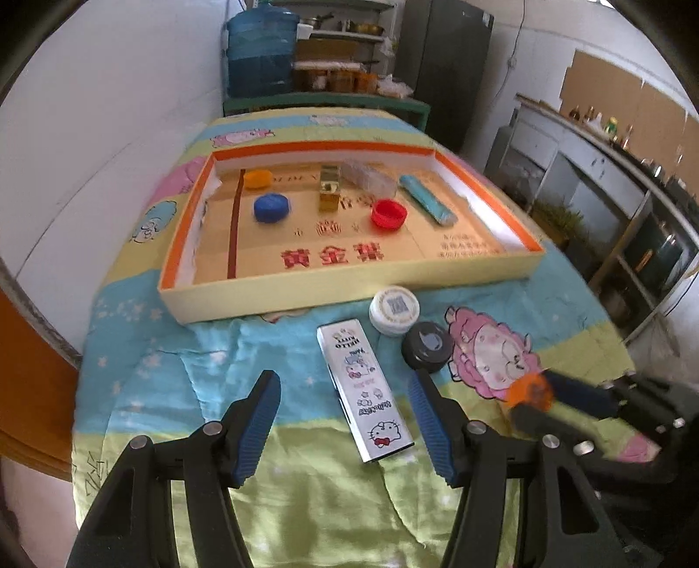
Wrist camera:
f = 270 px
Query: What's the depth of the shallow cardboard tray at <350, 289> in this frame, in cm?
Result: Roughly 16.3 centimeters from the viewpoint.
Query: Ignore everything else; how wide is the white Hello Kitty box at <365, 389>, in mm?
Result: About 25 millimeters.
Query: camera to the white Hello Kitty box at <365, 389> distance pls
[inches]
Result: Its depth is about 5.1 inches.
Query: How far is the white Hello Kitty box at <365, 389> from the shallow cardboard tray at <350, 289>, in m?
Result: Best guess: 0.062 meters.
